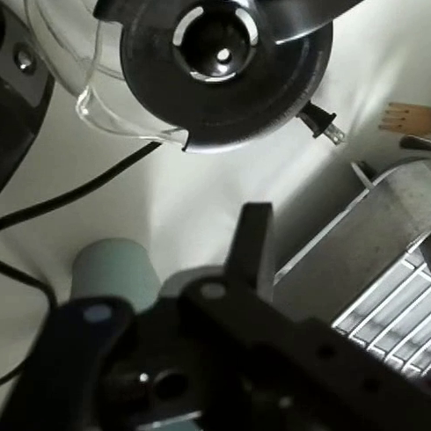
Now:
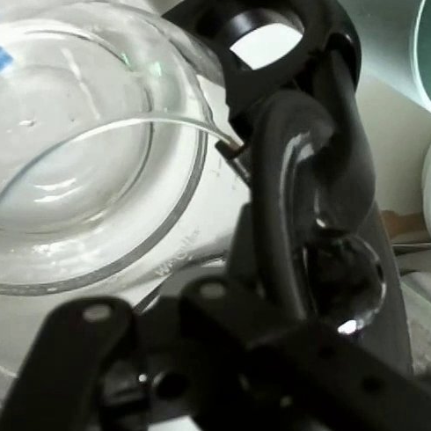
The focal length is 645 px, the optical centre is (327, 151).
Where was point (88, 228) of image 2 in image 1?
hidden
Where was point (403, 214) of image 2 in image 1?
out of view
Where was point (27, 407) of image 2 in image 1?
on the gripper
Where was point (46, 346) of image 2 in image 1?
on the gripper
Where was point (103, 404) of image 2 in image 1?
on the gripper
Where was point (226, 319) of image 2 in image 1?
on the gripper
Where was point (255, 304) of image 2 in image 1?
on the gripper
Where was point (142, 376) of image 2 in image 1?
on the gripper
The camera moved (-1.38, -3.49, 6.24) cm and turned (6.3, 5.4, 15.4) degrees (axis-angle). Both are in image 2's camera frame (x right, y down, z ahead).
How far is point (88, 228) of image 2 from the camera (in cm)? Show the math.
In image 1: hidden, so can't triangulate
Depth by eye ≈ 33.7 cm
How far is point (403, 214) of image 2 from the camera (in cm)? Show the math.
In image 1: out of view, so can't triangulate
Depth by eye ≈ 47.2 cm
